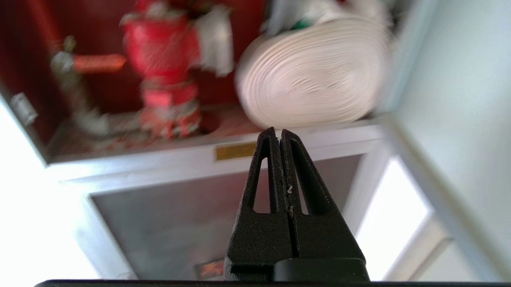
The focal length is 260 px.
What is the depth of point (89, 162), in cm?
43.0
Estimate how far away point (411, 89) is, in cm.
43.5
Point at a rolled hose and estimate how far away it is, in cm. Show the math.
Pixel: (315, 75)
Edges: (308, 27), (317, 123)
Apparent size = sqrt((317 - 308)^2 + (123 - 27)^2) = 96 px
Actual size: about 18.2 cm
Depth = focal length * actual size / apparent size = 260 * 18.2 / 96 = 49.3 cm
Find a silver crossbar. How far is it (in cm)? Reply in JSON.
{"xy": [180, 159], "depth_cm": 46.5}
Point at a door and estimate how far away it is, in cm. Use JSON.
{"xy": [459, 79], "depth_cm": 35.3}
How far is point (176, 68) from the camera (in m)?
0.41
